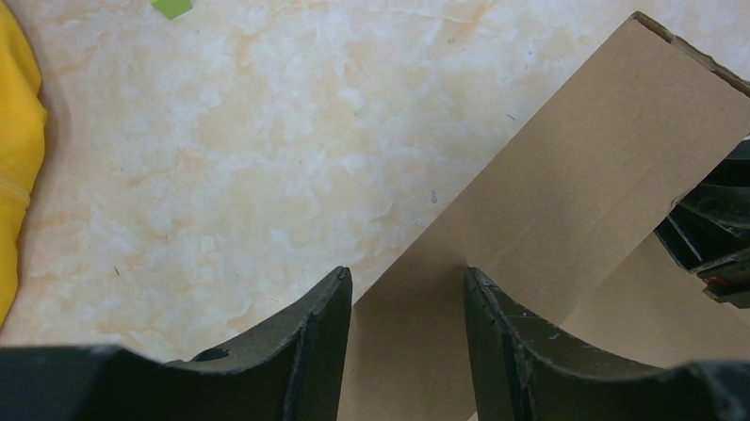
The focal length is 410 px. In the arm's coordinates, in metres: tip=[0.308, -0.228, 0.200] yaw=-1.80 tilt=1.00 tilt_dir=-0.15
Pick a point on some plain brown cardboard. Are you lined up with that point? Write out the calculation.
Plain brown cardboard: at (633, 131)
Where the gripper would land if lowered straight down: (410, 278)
Offset right in the picture ≈ 0.084 m
Offset up in the picture ≈ 0.054 m
Picture right, in the arm's axes = (cos(yaw), sin(yaw)) = (cos(-1.80), sin(-1.80)) = (-0.227, -0.974)
Picture up, in the arm's axes = (-sin(yaw), cos(yaw)) = (0.974, -0.227)
Move = offset right × picture right + offset up × picture up = 0.084 × (-0.227, -0.974) + 0.054 × (0.974, -0.227) = (0.034, -0.094) m
New position = tip + move = (0.308, -0.228) + (0.034, -0.094) = (0.342, -0.322) m
Length of the move = √(0.034² + (-0.094)²) = 0.100 m
Lined up (within 0.02 m)? 0.100 ≥ 0.02, so no
